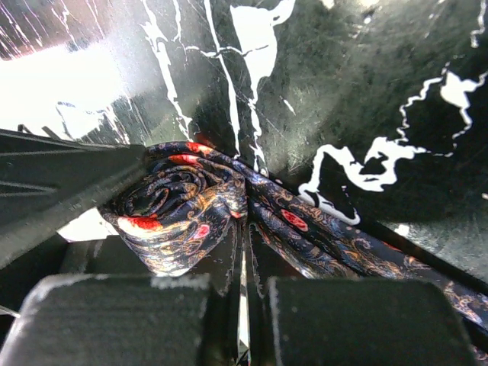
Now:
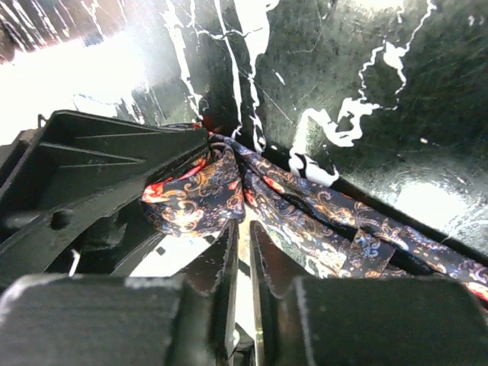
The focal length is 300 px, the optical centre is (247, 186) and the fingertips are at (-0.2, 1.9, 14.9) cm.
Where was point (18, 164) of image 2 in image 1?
out of view
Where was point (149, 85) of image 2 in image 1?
[131, 101]
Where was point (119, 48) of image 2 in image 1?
[94, 60]
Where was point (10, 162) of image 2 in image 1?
out of view
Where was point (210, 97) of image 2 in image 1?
[202, 121]
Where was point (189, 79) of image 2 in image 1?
[176, 100]
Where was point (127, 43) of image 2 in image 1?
[104, 56]
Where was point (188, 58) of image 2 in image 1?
[175, 76]
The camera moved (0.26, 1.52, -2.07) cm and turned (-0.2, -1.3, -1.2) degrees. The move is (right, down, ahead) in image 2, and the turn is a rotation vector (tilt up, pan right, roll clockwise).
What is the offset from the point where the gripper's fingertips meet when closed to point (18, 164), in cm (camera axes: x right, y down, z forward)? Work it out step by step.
Match in image 1: out of view, so can't triangulate
Depth ≈ 13.3 cm
Right of the camera = (x − centre x) × depth / focal length = (18 − 247) × 13.3 / 300 = -10.2 cm
Down from the camera = (y − centre y) × depth / focal length = (164 − 186) × 13.3 / 300 = -1.0 cm
Offset = (right, down, depth) − fingertips = (-10.2, -1.0, 13.3) − (-0.2, 1.9, 14.9) = (-10.0, -2.9, -1.6) cm
Would closing now pinch that exact spot? no
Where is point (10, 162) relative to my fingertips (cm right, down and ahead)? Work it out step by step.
Match in image 1: out of view, so can't triangulate
Depth ≈ 14.1 cm
Right of the camera ≈ -11.3 cm
Down from the camera ≈ -1.1 cm
Offset = (right, down, depth) − fingertips = (-11.3, -1.1, 14.1) − (-0.2, 1.9, 14.9) = (-11.1, -3.0, -0.8) cm
Would closing now pinch that exact spot? no
